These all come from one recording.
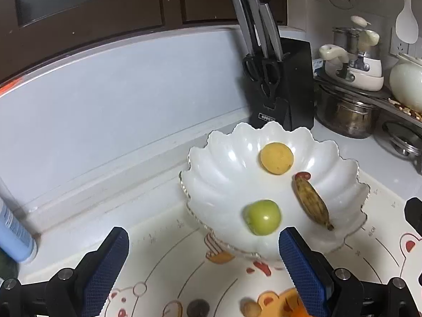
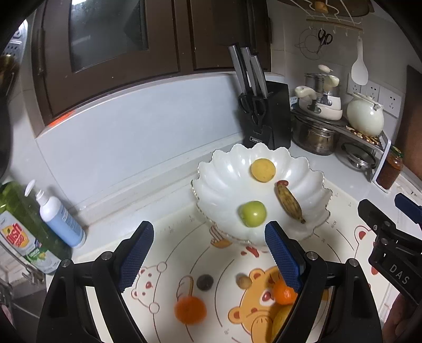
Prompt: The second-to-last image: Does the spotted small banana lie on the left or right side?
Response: Right.

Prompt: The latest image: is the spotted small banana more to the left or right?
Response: Right.

